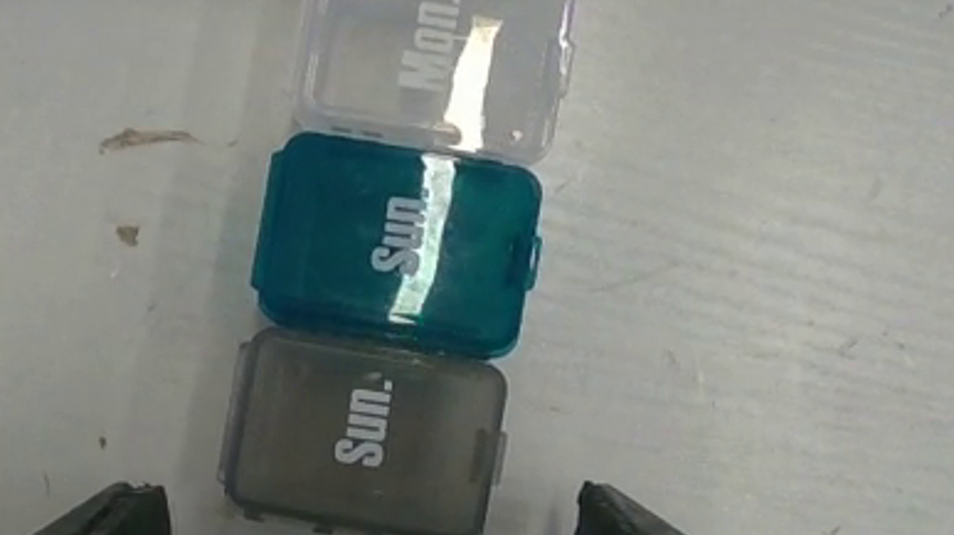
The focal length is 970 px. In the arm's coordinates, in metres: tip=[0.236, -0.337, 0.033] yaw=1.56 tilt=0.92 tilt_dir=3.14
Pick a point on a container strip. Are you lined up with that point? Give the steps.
Container strip: at (366, 437)
Going straight down, the gripper lands at: (366, 509)
Gap right in the image ~ 0.000 m
Gap up in the image ~ 0.011 m
Image right, in the arm's axes = (cos(yaw), sin(yaw)) = (cos(1.56), sin(1.56)) = (0.011, 1.000)
Image up, in the arm's axes = (-sin(yaw), cos(yaw)) = (-1.000, 0.011)
Move = gap right * image right + gap up * image up = 0.000 * (0.011, 1.000) + 0.011 * (-1.000, 0.011) = (-0.011, 0.000) m
Goal = tip + move = (0.236, -0.337) + (-0.011, 0.000) = (0.225, -0.337) m
Length of the move = sqrt((-0.011)**2 + 0.000**2) = 0.011 m
Lined up (within 0.02 m)? 0.011 < 0.02, so yes
